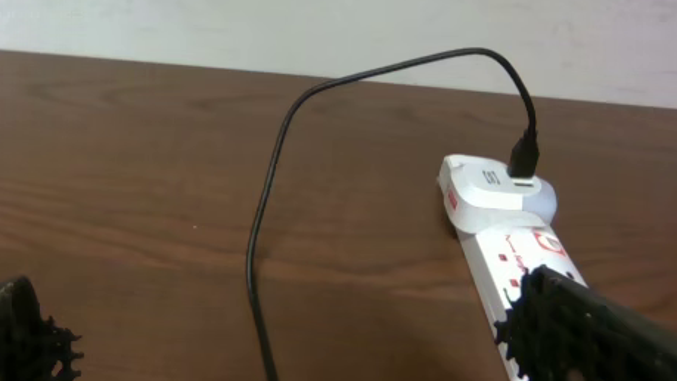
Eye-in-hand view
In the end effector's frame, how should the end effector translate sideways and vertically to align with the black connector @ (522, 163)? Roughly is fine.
17 centimetres to the right / 8 centimetres down
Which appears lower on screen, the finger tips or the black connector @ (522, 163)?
the finger tips
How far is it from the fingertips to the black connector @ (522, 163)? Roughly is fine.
30 centimetres
